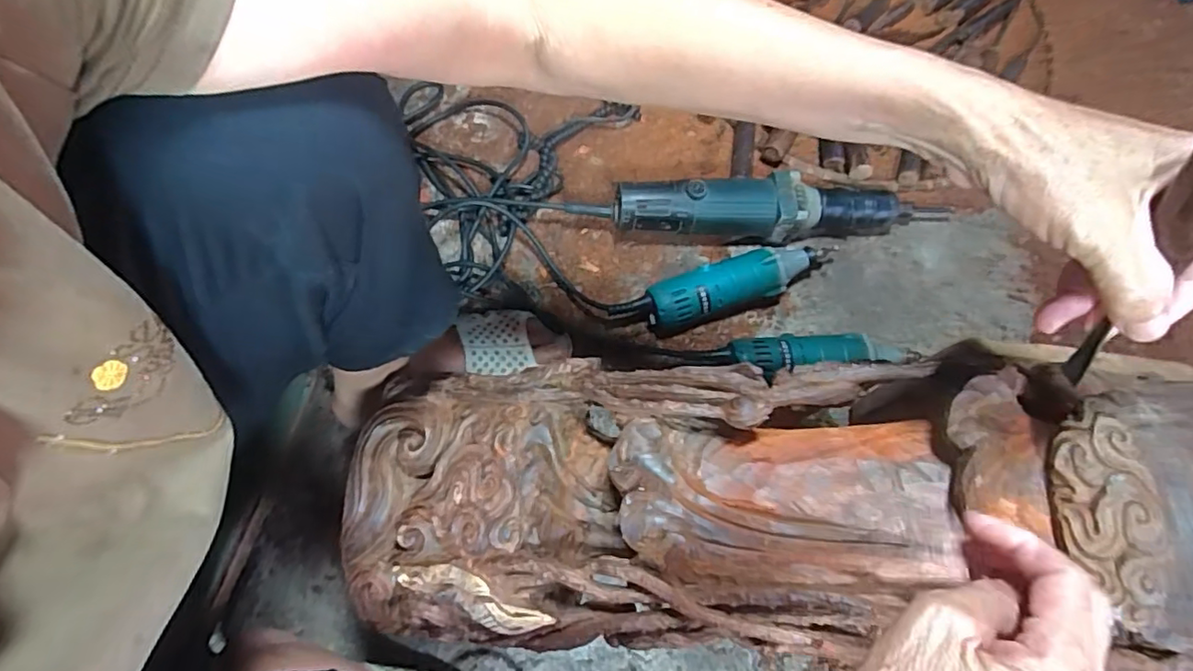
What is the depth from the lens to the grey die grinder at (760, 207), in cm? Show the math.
Edge pixels: (622, 232), (931, 207)
Actual span parallel to the image plane ≈ 35.7 cm
Span in the image = √((931 − 622)² + (232 − 207)²) = 310 px
Focal length ≈ 590 px
Distance from the camera = focal length × actual span ÷ span in the image = 590 × 35.7 ÷ 310 = 67.9 cm
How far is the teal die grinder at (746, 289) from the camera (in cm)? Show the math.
Edge pixels: (649, 317), (825, 252)
Actual span parallel to the image plane ≈ 21.0 cm
Span in the image = √((825 − 649)² + (317 − 252)²) = 188 px
Distance from the camera = focal length × actual span ÷ span in the image = 590 × 21.0 ÷ 188 = 65.9 cm
